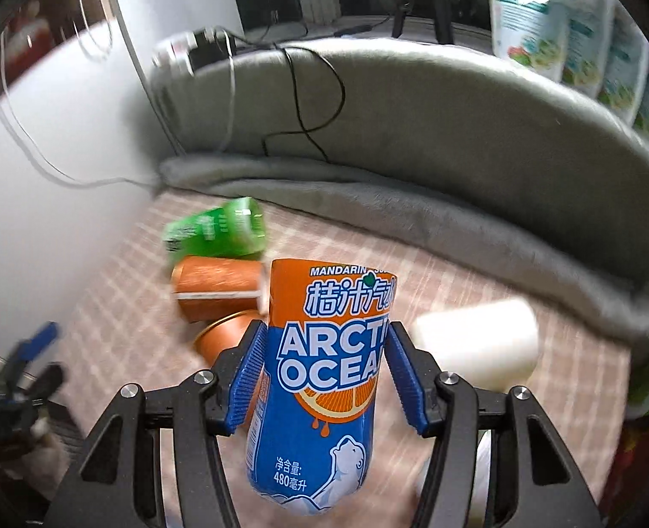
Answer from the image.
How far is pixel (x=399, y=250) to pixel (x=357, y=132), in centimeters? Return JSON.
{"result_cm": 13.7}
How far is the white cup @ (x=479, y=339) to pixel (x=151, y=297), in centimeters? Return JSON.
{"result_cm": 36.5}
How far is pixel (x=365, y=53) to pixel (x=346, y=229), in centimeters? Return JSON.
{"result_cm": 20.0}
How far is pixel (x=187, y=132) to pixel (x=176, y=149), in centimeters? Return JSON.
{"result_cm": 7.9}
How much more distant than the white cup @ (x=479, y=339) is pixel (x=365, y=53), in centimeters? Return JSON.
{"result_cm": 3.2}
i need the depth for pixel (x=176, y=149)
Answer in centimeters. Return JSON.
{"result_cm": 44.3}
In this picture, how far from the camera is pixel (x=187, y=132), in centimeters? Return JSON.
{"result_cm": 38.8}
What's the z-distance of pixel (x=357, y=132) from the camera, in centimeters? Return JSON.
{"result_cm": 25.5}
